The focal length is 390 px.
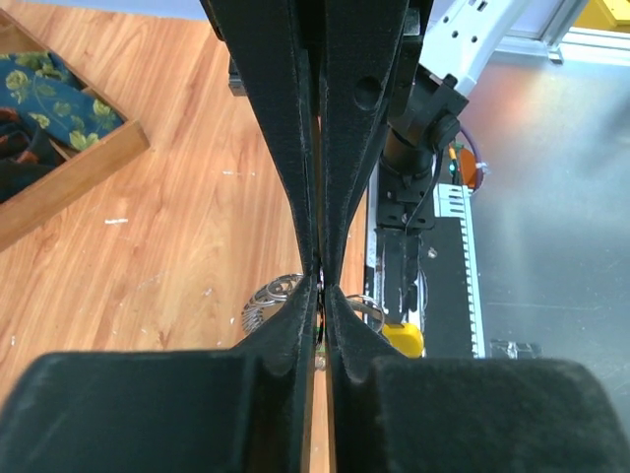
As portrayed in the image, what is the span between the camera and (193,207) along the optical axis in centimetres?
46.5

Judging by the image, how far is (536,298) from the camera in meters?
0.438

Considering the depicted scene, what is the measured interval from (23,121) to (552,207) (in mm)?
646

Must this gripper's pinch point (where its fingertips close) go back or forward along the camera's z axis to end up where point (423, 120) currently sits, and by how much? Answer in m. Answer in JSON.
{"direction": "forward", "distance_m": 0.228}

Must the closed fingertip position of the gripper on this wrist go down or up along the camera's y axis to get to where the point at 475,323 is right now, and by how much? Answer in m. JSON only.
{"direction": "down", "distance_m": 0.073}

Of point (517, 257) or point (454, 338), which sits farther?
point (517, 257)

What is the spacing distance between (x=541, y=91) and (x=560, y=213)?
227 mm

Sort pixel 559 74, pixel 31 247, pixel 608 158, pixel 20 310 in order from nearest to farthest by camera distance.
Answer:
1. pixel 20 310
2. pixel 31 247
3. pixel 608 158
4. pixel 559 74

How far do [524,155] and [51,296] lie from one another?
61.3 cm

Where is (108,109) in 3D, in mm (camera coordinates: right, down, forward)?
(-266, -163, 477)

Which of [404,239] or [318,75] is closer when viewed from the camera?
[318,75]

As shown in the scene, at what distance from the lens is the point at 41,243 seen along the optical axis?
1.415 ft

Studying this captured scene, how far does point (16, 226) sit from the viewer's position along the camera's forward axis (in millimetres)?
418

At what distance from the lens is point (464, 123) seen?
0.554 m

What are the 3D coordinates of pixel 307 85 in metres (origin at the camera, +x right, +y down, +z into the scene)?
(-0.004, -0.045, 0.113)

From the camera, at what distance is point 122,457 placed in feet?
0.095

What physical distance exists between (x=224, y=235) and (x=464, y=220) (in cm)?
29.4

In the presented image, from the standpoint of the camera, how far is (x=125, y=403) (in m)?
0.031

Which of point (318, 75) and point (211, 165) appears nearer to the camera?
point (318, 75)

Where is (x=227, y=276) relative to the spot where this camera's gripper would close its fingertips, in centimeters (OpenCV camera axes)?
(-10.3, 2.2, 27.9)

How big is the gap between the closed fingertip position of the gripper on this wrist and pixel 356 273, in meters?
0.294

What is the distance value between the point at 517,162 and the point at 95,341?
0.561m

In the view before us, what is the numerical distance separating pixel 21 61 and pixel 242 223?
1.115 feet

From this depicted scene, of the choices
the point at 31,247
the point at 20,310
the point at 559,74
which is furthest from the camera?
the point at 559,74

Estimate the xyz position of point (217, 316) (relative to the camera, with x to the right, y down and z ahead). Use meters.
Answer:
(-0.110, 0.081, 0.407)

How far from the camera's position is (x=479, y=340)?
412mm

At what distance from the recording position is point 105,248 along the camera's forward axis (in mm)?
434
